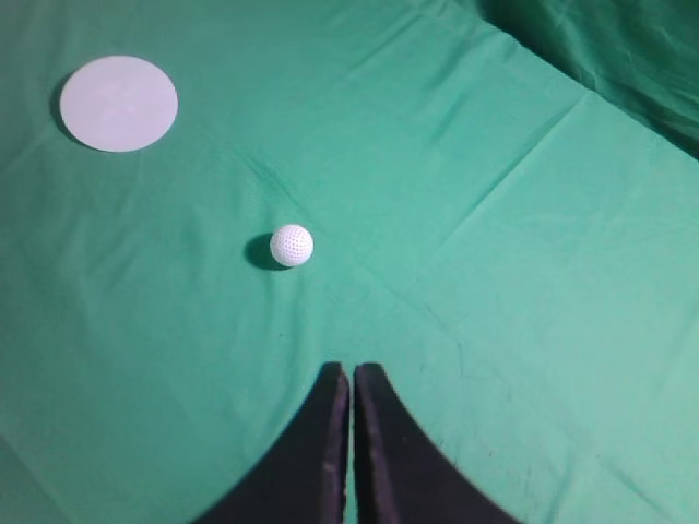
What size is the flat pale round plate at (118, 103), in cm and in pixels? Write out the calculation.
Real span ≈ 12.9 cm
Edges: (59, 103), (178, 103)
Span in the image = 178 - 59 = 119 px
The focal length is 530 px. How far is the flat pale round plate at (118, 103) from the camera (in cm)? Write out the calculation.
Depth = focal length * real span / span in the image = 530 * 12.9 / 119 = 57.5 cm
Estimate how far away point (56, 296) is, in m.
0.500
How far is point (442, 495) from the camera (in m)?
0.069
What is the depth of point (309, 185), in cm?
57.3
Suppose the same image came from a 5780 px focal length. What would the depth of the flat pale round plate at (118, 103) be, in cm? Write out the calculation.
Depth = focal length * real span / span in the image = 5780 * 12.9 / 119 = 626.6 cm
